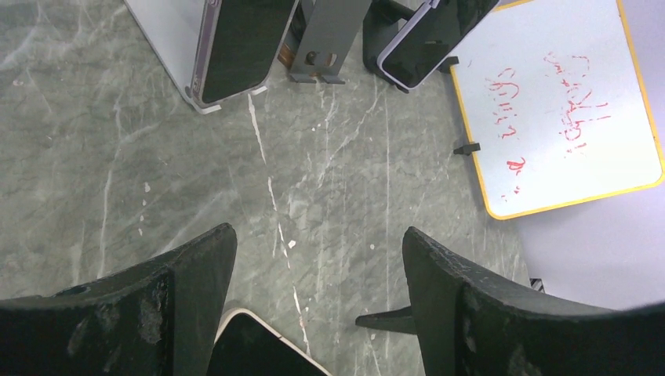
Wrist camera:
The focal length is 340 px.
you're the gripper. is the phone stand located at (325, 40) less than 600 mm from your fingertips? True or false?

true

